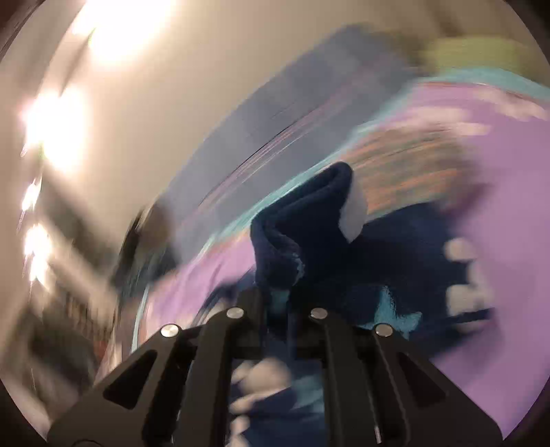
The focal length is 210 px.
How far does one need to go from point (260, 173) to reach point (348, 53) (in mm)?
727

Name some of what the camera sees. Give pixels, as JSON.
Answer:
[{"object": "fleece", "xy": [303, 234]}]

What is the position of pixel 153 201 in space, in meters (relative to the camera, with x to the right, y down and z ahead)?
(-0.796, -0.120, 1.229)

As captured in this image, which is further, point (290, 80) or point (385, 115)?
point (290, 80)

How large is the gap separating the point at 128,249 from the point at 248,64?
1513mm

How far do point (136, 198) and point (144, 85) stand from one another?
0.832 meters

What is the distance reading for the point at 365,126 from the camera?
2.417ft

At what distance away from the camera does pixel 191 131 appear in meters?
1.105

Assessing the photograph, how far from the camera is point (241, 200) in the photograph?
0.920 metres

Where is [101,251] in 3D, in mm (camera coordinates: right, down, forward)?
(-3065, 561, 2817)

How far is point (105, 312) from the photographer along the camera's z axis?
2169mm

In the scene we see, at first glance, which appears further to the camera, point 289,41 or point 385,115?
point 289,41

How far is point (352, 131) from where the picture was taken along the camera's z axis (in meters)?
0.762

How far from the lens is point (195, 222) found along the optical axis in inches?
39.86

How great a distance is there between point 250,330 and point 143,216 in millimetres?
1488

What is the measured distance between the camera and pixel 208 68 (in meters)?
0.933

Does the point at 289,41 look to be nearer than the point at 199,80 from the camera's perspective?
Yes

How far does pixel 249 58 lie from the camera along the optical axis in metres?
0.898
